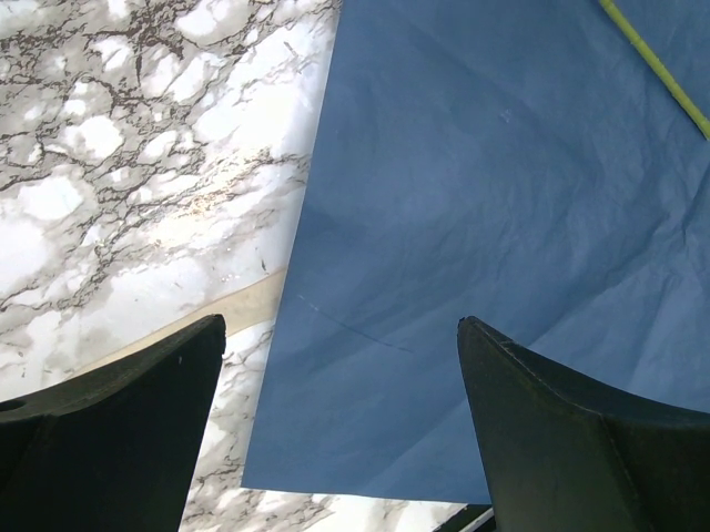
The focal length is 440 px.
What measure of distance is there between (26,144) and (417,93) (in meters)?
0.218

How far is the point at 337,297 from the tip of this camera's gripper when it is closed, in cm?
10.7

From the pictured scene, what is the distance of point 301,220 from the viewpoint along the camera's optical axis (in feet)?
0.768

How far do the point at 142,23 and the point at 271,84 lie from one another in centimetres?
7.2

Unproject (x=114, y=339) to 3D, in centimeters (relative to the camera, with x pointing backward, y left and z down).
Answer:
(-26.6, 15.0, 4.2)

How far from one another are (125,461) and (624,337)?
0.334 m

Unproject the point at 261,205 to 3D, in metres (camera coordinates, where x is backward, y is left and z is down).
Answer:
(-0.258, 0.058, -0.039)

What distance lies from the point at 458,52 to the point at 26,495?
268 mm

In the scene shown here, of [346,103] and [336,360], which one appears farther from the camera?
[336,360]

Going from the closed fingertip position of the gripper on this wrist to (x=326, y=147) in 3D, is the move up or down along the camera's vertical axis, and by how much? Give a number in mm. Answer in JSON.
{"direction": "up", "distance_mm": 84}

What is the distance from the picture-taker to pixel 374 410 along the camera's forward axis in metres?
0.292

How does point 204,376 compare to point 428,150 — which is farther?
point 428,150

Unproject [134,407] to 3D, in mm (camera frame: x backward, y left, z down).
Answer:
(-91, 47, 29)

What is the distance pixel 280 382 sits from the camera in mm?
266

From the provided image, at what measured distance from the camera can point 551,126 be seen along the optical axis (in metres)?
0.269

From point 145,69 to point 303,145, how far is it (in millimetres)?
92

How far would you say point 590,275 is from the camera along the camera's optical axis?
0.299 metres

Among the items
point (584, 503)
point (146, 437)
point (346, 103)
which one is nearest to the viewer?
point (584, 503)

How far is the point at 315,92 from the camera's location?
247 mm

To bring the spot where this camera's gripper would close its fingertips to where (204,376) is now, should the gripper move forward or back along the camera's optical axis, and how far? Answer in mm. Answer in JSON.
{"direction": "back", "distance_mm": 18}

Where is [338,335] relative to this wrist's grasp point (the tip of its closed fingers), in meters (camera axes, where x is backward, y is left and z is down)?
(-0.116, 0.005, 0.020)

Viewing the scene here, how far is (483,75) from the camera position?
25.4 cm

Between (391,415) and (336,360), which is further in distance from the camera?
(391,415)

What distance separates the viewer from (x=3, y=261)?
24.6 centimetres

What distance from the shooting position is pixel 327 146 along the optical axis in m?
0.231

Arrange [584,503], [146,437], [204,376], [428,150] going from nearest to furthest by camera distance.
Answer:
[584,503] → [146,437] → [204,376] → [428,150]

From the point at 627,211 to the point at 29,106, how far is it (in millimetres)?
365
